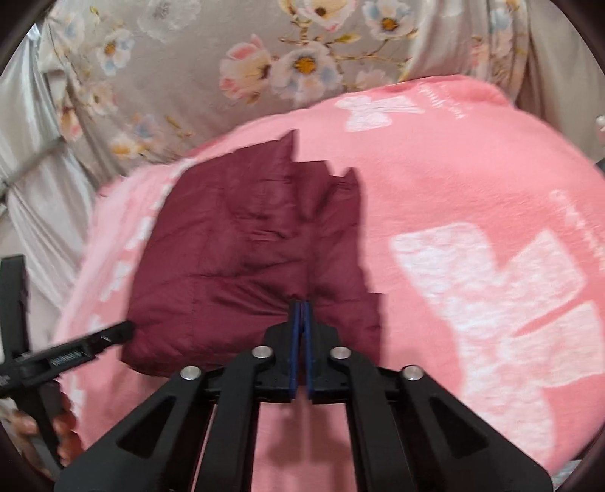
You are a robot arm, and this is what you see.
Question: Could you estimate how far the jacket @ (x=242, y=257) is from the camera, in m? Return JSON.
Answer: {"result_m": 0.17}

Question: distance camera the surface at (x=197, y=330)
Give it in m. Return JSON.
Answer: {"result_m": 0.14}

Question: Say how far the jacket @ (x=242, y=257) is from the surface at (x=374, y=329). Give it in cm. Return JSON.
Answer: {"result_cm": 11}

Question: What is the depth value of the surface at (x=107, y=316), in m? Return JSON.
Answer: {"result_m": 0.31}

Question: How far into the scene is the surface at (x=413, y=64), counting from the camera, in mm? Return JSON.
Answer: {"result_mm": 507}

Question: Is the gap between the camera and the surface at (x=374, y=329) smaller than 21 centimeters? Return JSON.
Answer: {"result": true}

